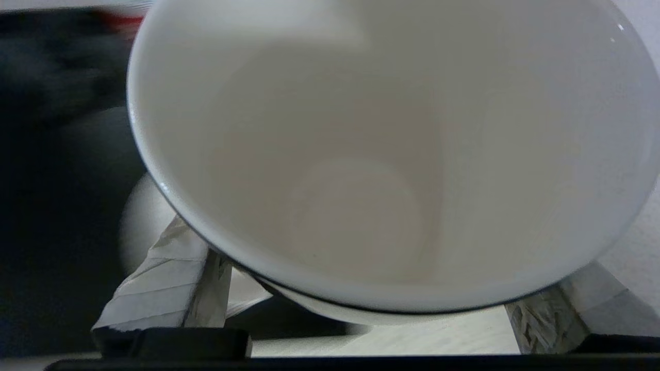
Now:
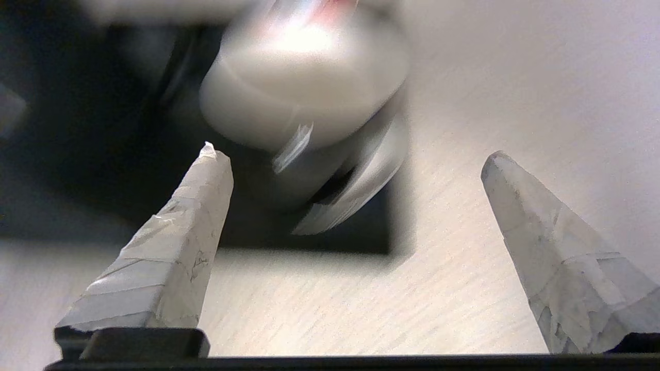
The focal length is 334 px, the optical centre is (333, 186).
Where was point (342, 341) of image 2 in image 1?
out of view
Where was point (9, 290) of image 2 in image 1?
out of view
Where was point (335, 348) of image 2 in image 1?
out of view
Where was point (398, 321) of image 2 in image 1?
out of view
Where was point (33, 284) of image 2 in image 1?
out of view
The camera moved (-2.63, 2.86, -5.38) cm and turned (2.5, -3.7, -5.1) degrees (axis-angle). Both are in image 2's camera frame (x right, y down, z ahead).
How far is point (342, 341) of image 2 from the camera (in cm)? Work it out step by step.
Match in image 1: out of view, so can't triangulate
Estimated depth ≈ 19.1 cm
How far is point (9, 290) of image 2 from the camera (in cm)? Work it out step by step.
Match in image 1: out of view, so can't triangulate
Estimated depth ≈ 20.3 cm
